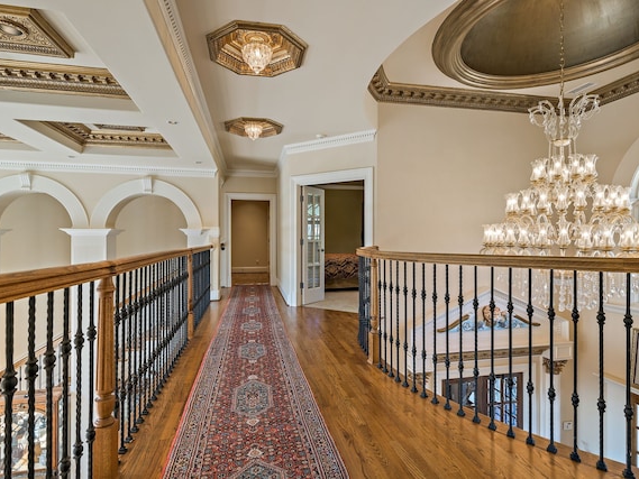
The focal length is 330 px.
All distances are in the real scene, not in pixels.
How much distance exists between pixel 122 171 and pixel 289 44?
15.0ft

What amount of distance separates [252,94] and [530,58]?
11.2 ft

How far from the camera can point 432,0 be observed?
2015mm

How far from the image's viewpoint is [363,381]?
2.50 metres

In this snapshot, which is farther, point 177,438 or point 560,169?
point 560,169

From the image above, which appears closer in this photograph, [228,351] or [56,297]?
[228,351]

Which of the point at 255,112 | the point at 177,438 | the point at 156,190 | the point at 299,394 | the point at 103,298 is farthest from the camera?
the point at 156,190

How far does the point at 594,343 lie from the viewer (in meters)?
4.64

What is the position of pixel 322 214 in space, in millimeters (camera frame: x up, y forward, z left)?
(437, 5828, -56)

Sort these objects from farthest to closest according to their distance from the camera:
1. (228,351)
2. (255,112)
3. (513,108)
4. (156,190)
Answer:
(156,190) → (513,108) → (255,112) → (228,351)

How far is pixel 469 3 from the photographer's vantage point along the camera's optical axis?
110 inches

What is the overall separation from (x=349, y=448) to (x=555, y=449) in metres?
1.04

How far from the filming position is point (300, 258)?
17.5 feet

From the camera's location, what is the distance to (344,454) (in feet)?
5.45

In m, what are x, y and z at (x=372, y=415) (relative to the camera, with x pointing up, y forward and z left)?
(-1.08, 2.03, -0.32)

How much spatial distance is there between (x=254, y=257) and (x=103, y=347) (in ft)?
29.0

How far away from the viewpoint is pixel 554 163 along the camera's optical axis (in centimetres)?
327

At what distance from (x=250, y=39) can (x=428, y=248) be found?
322cm

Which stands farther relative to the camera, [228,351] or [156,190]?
[156,190]

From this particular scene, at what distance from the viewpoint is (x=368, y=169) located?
439 centimetres

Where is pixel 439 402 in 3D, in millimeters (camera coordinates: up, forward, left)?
(-1095, 2225, -807)

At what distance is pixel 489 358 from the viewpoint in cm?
445

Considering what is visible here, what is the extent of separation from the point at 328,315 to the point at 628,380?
3510 millimetres
